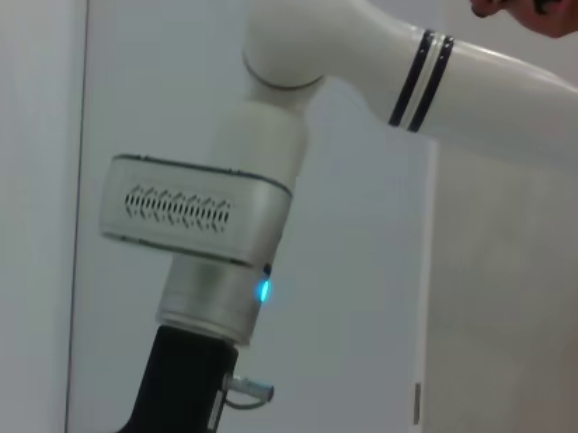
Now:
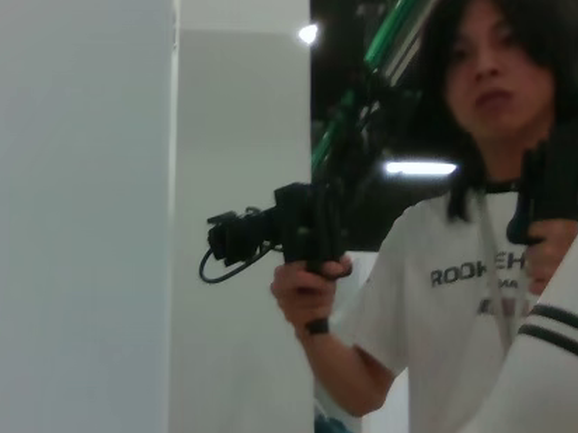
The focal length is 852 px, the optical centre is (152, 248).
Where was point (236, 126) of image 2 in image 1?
out of view
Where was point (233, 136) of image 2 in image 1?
out of view
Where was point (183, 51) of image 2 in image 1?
out of view
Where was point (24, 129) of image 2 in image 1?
out of view
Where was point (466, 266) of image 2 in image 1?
out of view
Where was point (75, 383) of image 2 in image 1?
[346, 135]
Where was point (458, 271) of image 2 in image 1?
out of view
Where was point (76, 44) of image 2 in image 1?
out of view
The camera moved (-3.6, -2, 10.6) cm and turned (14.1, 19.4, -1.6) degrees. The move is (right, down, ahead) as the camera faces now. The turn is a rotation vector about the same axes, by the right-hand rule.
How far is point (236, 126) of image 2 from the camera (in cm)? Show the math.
In image 1: out of view, so can't triangulate
Estimated depth: about 213.7 cm
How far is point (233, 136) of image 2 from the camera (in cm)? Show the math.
In image 1: out of view, so can't triangulate
Estimated depth: about 213.1 cm
